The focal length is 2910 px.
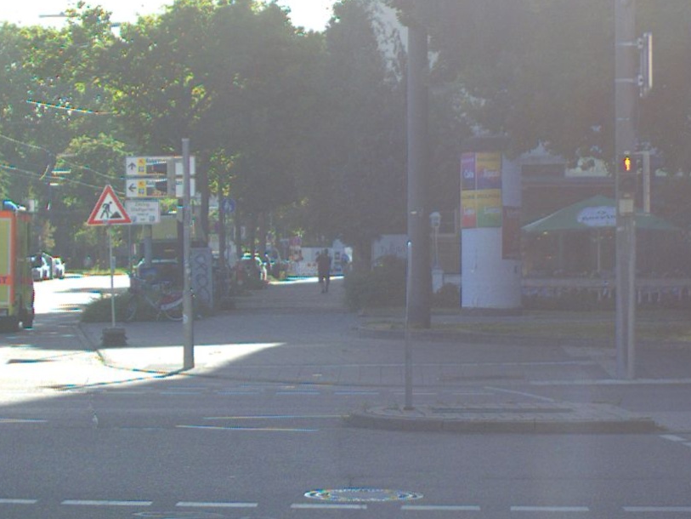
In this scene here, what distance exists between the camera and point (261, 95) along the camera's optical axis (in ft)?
250

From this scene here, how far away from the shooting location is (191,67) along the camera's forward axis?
255 feet

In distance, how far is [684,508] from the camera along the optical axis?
1837 cm

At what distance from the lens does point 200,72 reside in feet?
257

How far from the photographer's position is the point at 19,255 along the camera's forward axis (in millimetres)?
61237

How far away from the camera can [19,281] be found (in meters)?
61.3

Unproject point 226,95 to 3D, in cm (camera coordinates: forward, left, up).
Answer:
(7937, 324, 443)

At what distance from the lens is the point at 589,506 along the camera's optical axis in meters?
18.5

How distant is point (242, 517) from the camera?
17594 millimetres

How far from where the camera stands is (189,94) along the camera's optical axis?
7656 cm
